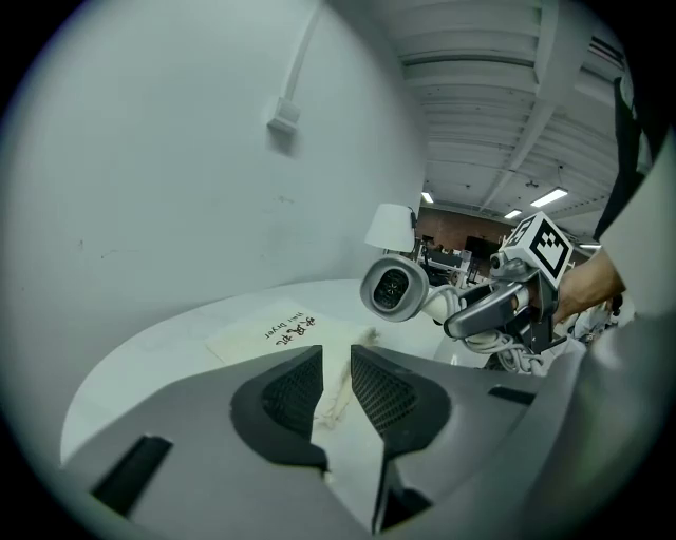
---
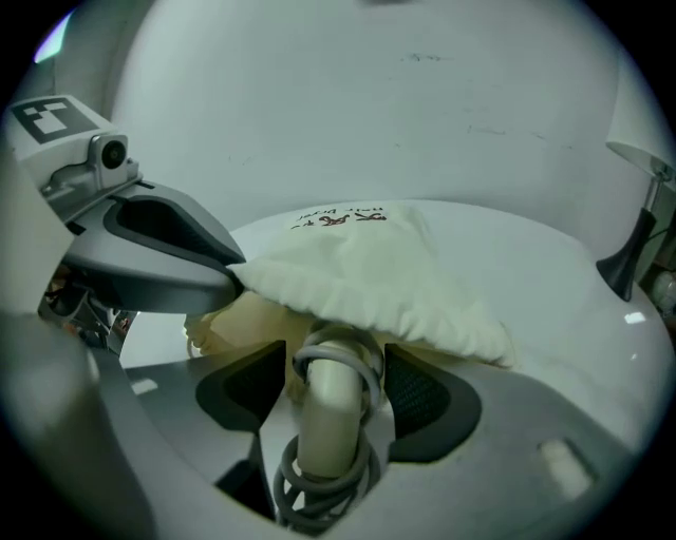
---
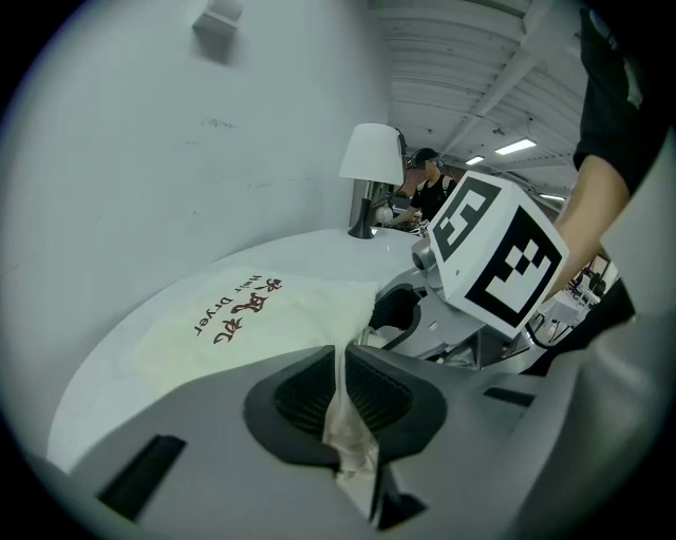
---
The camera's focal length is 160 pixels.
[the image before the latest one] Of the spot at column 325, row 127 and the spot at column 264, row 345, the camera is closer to the spot at column 264, row 345.
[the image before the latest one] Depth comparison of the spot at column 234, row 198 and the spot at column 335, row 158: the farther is the spot at column 234, row 198.
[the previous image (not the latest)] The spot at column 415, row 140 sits 25.8 centimetres from the camera.
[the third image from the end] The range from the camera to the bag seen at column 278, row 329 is 29.0 centimetres.
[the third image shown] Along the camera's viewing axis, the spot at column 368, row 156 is 37.7 centimetres out.
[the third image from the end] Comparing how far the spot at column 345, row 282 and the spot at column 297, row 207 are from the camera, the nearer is the spot at column 297, row 207.
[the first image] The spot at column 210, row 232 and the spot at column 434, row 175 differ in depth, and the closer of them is the spot at column 210, row 232.
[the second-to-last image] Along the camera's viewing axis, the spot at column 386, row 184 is 34.1 centimetres out.
